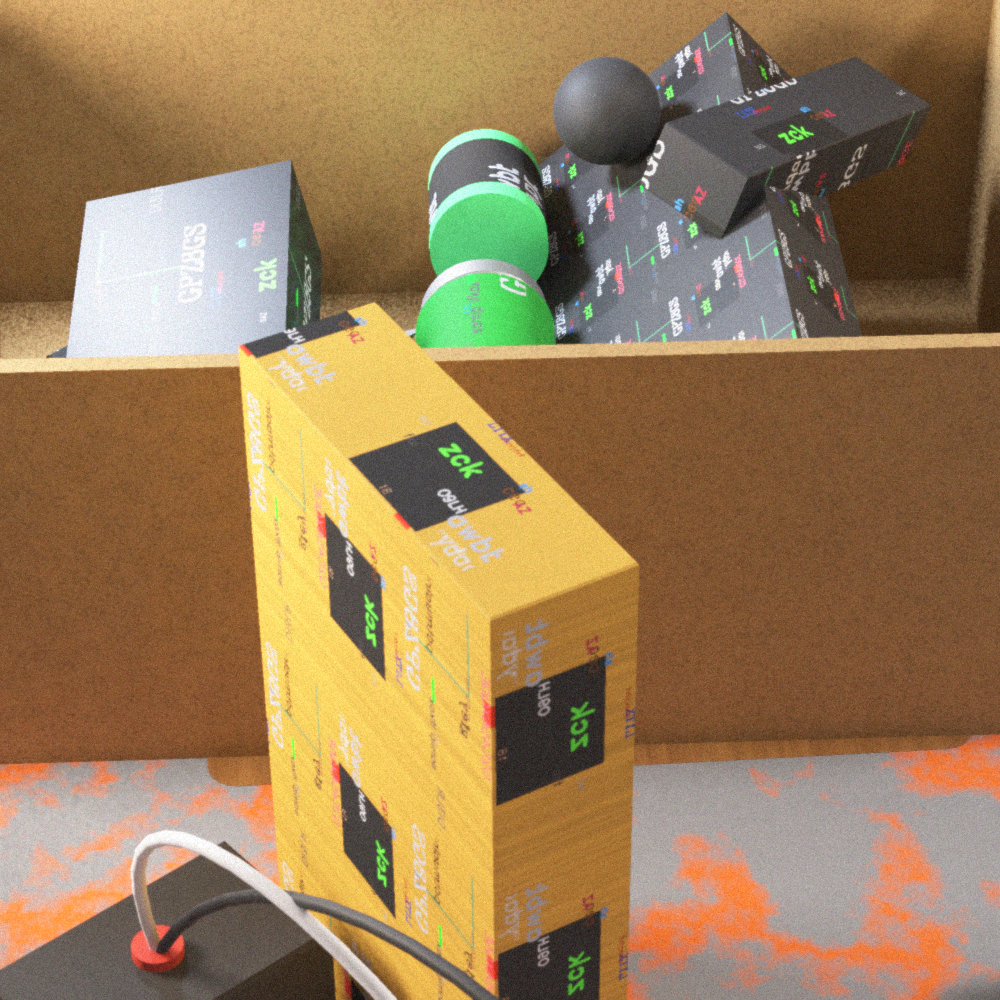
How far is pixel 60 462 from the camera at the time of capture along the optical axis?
1.205 m

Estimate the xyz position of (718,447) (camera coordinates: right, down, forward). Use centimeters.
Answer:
(9.4, -2.3, 121.3)

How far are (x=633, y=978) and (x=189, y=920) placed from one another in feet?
0.804

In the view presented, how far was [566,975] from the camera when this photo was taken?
3.344 feet

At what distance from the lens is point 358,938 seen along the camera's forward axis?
1120 millimetres

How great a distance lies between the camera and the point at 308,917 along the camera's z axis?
93.1 cm

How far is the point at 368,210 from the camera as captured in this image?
1.588 metres

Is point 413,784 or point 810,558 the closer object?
point 413,784

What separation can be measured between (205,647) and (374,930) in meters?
0.400

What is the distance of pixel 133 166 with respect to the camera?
5.137 feet

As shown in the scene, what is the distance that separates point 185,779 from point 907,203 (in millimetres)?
566

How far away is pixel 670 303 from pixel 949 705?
0.758ft

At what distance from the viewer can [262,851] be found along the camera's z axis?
4.137 feet

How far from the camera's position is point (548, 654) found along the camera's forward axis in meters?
0.922

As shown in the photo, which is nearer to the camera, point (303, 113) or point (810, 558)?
point (810, 558)

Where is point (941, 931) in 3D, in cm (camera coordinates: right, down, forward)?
(19.1, 18.7, 121.8)

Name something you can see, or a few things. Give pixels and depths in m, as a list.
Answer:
- box [438,672]: 0.953 m
- ball [606,111]: 1.427 m

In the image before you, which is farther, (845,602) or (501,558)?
(845,602)
